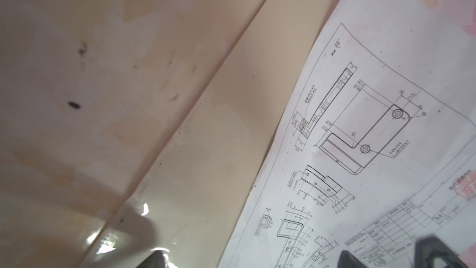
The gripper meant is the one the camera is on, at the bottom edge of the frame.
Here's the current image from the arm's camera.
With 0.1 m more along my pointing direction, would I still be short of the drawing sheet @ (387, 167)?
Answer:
No
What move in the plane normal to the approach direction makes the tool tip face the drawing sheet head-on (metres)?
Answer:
0.125 m right, 0.008 m up
